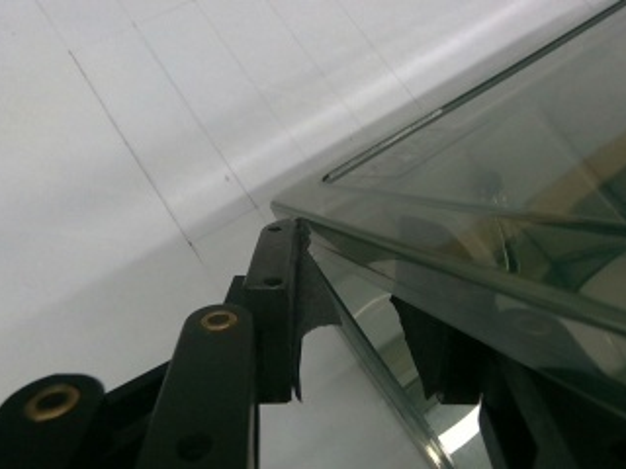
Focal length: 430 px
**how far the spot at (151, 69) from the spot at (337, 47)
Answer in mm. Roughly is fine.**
85 mm

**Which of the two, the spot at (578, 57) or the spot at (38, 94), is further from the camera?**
The spot at (578, 57)

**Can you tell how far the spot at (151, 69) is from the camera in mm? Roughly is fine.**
186 mm

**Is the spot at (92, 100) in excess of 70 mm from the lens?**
Yes

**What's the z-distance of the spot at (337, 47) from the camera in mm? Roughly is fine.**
200 mm

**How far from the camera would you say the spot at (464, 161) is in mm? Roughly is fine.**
185 mm

